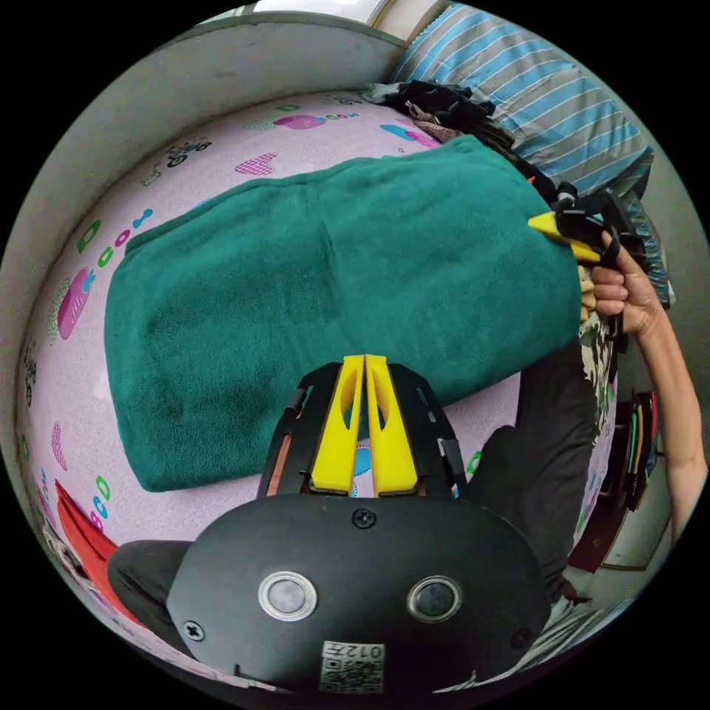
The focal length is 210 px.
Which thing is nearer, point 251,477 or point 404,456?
point 404,456

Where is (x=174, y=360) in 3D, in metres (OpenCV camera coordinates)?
(-0.192, -0.002, 0.167)

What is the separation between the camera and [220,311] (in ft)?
0.61

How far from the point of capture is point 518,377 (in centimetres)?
34.3

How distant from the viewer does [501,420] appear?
0.32 metres

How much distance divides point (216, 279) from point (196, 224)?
4.70 inches

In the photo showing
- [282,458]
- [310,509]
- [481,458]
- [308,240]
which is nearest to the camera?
[310,509]

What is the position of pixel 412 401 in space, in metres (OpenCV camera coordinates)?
(0.025, 0.018, 0.093)

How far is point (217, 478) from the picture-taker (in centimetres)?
18.3

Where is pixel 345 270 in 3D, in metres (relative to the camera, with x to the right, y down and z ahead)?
(-0.016, -0.106, 0.227)

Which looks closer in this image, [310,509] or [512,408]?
[310,509]

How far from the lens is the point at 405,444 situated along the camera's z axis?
7.5 centimetres

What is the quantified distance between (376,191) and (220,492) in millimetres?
452

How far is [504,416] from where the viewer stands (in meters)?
0.32

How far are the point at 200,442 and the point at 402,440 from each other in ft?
0.71

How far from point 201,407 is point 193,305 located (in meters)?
0.11

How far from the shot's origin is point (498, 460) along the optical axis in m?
0.27

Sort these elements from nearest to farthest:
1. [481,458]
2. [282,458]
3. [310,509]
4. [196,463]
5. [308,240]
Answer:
[310,509], [282,458], [196,463], [308,240], [481,458]

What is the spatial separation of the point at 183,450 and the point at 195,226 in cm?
28.3

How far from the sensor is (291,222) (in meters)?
0.22

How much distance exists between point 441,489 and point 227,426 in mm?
205

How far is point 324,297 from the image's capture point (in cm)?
21.9

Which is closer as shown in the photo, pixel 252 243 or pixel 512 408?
pixel 252 243
